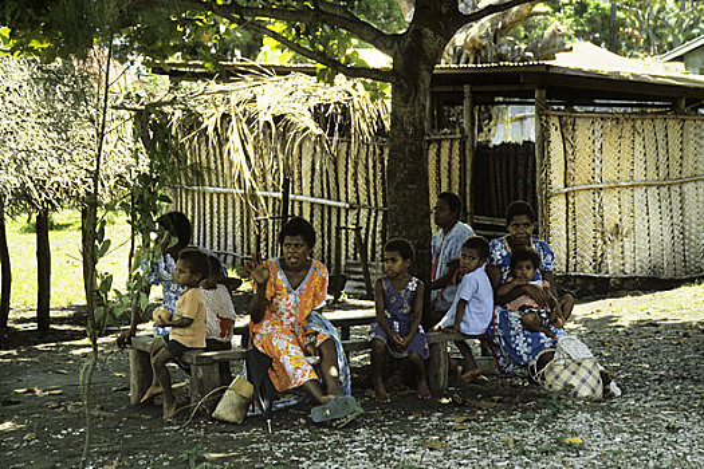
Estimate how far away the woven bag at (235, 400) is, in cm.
584.0
